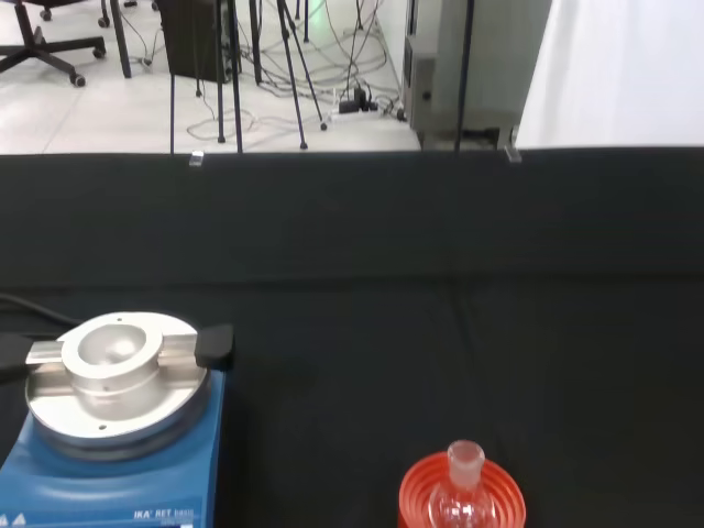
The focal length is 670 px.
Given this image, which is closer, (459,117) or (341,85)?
(459,117)

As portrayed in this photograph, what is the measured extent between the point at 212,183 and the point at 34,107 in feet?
7.64

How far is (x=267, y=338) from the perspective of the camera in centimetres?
71.6

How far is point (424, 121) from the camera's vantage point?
8.198 ft

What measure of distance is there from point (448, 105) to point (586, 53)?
906mm

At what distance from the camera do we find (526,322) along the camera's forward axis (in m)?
0.75

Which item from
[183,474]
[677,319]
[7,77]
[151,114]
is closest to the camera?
[183,474]

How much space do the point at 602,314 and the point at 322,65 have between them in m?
2.85

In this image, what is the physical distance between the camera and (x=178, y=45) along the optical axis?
118.24 inches

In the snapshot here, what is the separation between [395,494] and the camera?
569 mm

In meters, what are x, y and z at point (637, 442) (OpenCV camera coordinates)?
(0.257, 0.162, 0.619)

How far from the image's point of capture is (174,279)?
0.79m

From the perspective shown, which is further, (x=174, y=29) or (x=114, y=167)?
(x=174, y=29)

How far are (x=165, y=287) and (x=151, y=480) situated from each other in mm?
311

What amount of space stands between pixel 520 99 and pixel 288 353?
1.85 metres

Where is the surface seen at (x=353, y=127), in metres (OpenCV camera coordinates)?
(-0.007, -0.583, 2.830)

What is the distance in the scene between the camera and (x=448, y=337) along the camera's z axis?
725 millimetres

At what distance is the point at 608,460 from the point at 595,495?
0.140 ft

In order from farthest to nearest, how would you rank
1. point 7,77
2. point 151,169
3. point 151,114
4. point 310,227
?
point 7,77, point 151,114, point 151,169, point 310,227

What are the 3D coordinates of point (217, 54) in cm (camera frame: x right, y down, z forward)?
(-54.0, -82.7, 265.0)

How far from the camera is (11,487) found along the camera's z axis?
48.8 cm

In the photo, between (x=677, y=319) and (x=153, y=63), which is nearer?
(x=677, y=319)

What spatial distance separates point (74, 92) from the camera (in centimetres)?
304.9
